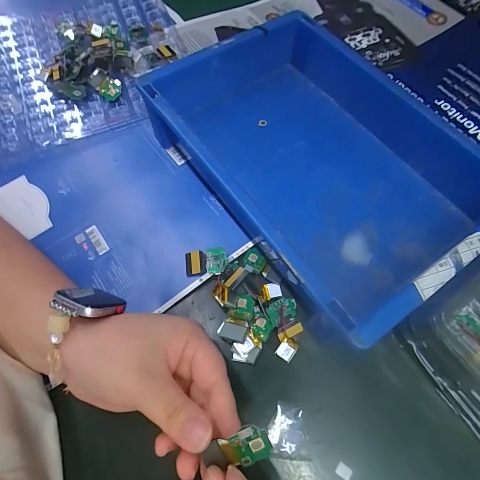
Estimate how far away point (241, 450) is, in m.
0.17
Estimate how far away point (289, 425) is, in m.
0.24
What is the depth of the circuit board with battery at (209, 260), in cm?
29.1
